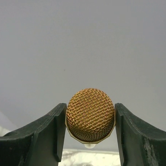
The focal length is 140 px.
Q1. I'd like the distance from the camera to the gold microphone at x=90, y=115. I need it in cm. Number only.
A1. 14.1

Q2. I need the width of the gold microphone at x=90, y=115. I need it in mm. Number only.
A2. 52

